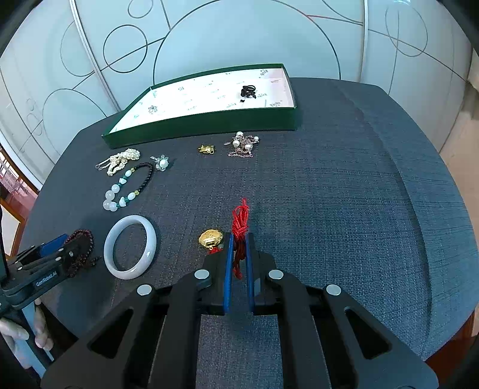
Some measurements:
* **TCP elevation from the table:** 1.9 cm
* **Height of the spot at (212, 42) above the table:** 10.1 cm
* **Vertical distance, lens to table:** 14.4 cm
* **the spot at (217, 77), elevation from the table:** 1.6 cm
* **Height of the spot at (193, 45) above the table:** 10.2 cm
